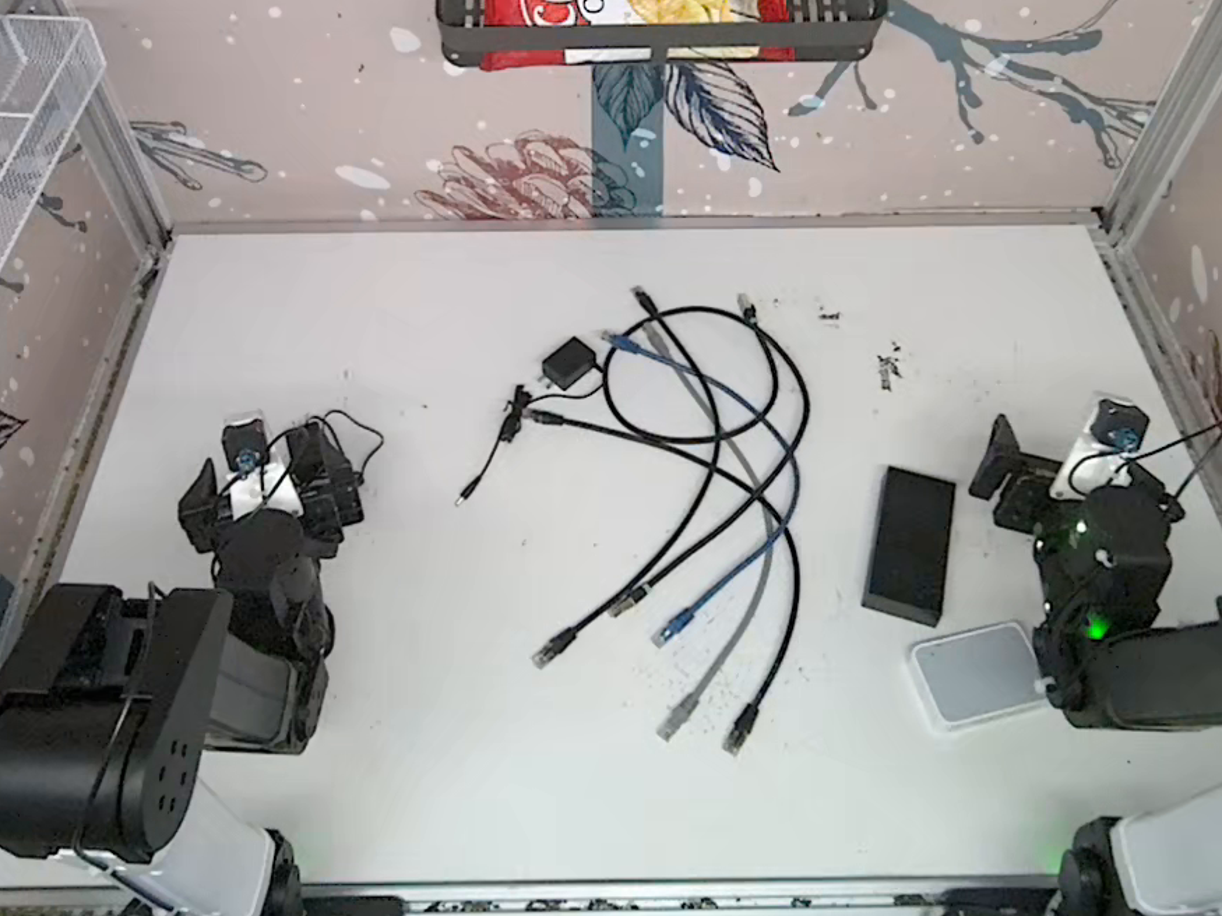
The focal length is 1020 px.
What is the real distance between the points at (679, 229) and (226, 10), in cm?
58.9
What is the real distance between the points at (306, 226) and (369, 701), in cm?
66.3
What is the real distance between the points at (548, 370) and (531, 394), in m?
0.032
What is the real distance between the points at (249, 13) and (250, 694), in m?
0.732
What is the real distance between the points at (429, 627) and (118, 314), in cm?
58.8
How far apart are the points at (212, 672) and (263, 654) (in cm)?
14.1
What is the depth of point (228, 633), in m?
0.536
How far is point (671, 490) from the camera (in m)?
1.002
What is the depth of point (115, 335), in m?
1.212
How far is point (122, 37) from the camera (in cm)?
109.2
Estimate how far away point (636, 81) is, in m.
1.159
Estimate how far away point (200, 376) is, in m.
1.116
